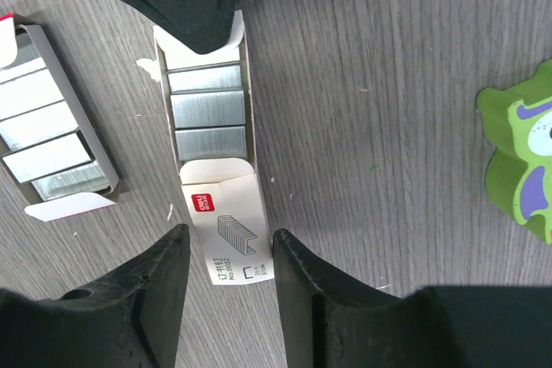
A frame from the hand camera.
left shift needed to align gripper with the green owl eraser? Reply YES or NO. NO
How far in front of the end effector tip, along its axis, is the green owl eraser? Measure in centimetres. 0.8 centimeters
